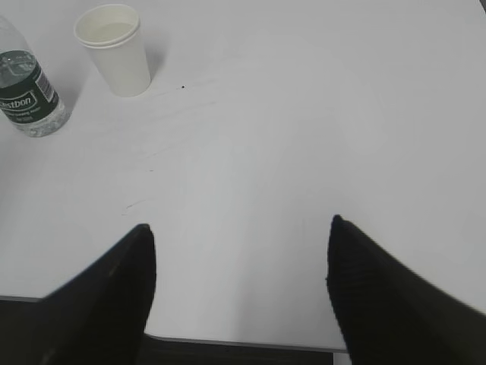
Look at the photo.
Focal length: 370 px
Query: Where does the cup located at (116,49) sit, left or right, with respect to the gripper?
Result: left
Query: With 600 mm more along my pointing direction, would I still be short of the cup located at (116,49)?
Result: nope
